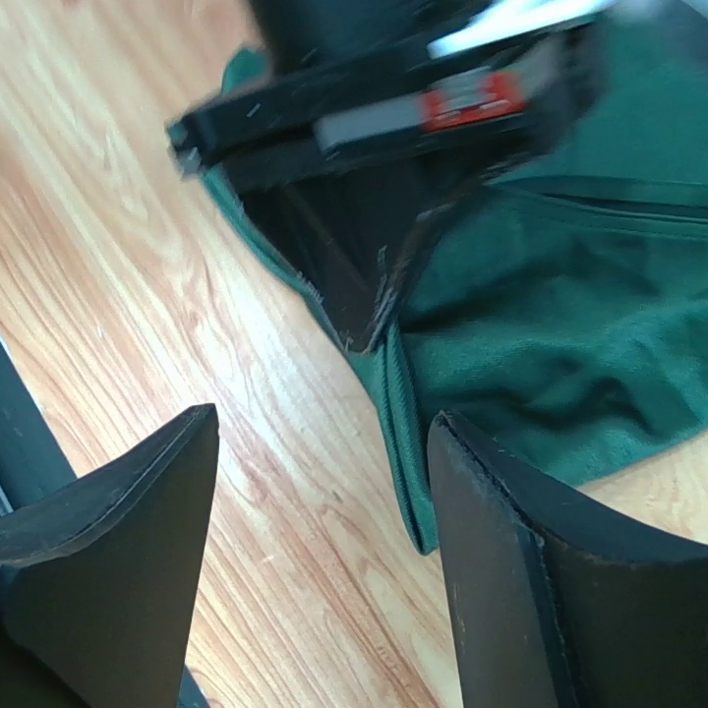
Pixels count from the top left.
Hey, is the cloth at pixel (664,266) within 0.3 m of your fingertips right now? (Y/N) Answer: Y
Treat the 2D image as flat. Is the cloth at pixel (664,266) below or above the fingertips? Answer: above
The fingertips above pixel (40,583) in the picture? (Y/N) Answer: Y
